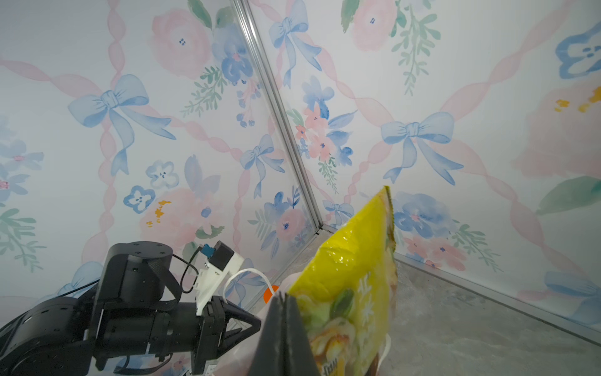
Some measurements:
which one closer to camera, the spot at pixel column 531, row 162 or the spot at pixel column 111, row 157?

The spot at pixel column 531, row 162, I think.

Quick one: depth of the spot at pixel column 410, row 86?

Estimated at 42.0 cm.

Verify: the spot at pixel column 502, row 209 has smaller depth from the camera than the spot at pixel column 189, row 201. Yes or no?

Yes.

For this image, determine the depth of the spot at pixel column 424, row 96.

Depth: 41.3 cm.

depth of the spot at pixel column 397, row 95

Somewhere near 44.6 cm.

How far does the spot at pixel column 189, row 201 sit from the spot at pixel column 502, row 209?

That's roughly 71.3 cm.

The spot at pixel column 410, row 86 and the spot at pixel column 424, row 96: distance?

Somewhere around 3.3 cm.

